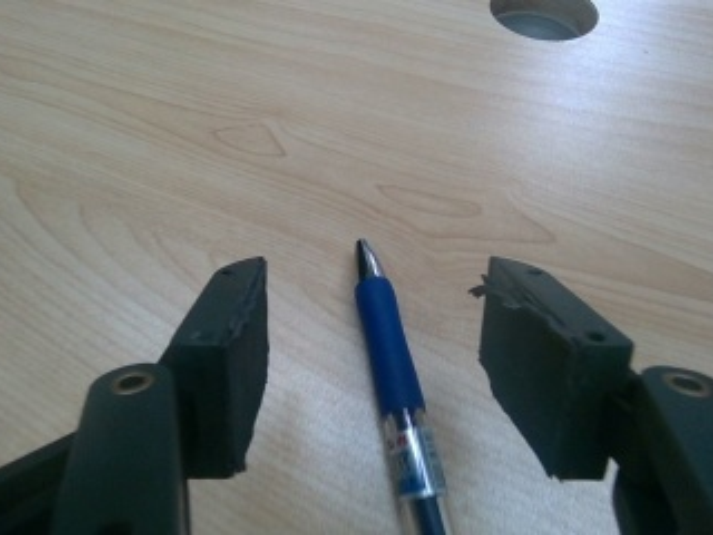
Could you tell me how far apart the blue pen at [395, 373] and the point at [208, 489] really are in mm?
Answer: 56 mm.
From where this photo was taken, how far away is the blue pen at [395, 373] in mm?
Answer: 128 mm.
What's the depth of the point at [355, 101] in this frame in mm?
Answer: 195 mm.
